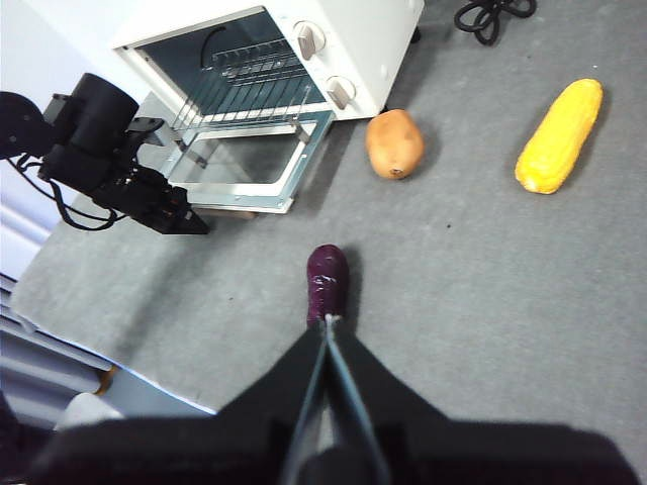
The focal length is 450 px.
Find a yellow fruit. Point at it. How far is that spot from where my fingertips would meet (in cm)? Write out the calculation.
Where the fingertips would meet: pixel (331, 328), depth ≈ 13.4 cm
Yellow fruit: pixel (547, 161), depth ≈ 41.1 cm
Forward = object depth − fingertip depth = 41.1 − 13.4 = 27.7 cm
Right of the fingertips ≈ 19.4 cm
Down from the fingertips ≈ -9.8 cm
Total distance = √(forward² + right² + down²) = √(27.7² + 19.4² + (-9.8)²) = 35.2 cm
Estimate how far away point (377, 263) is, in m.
0.490
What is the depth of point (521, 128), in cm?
49.0
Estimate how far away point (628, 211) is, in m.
0.393
